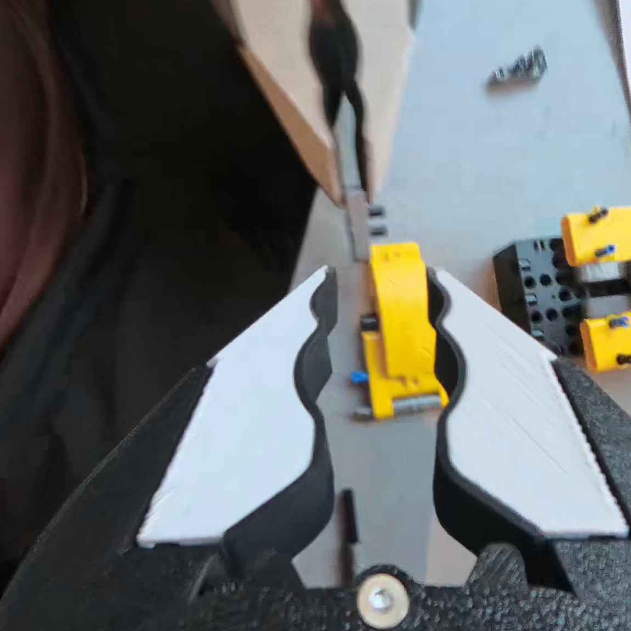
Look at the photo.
* **the spot at <191, 349> range from camera:** 239 millimetres
* **the spot at <239, 227> observed depth:** 301 millimetres
* **the spot at <542, 169> z distance from camera:** 221 millimetres
* **d(the spot at <132, 93>, the spot at <239, 227>):** 98 millimetres
